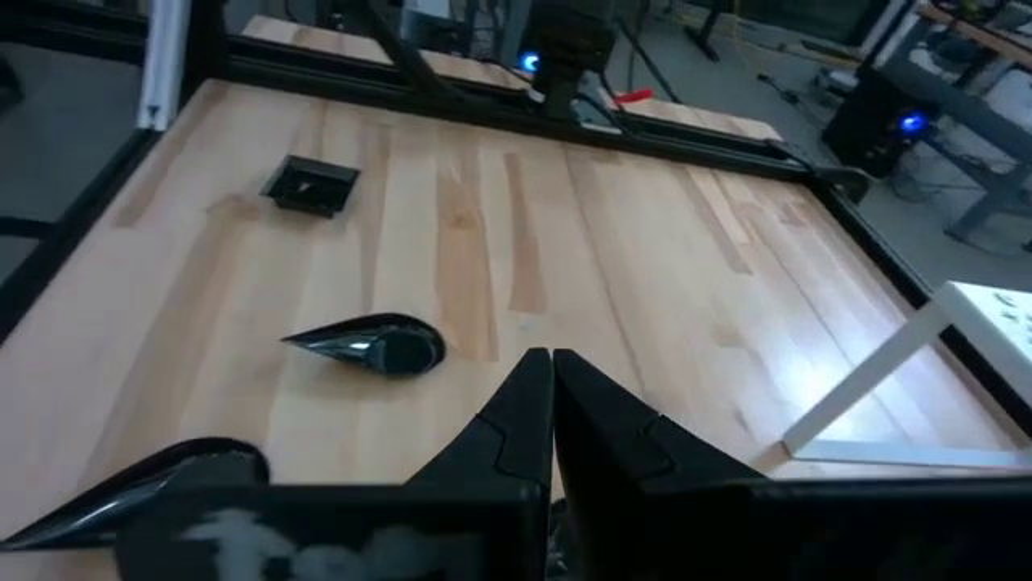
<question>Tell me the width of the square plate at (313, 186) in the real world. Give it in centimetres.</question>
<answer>6.1</answer>
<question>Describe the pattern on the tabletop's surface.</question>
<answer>wood grain in light and darker strips</answer>
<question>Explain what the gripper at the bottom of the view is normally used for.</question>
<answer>It is used to grasp and move objects.</answer>
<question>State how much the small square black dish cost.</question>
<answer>can't tell from the photo</answer>
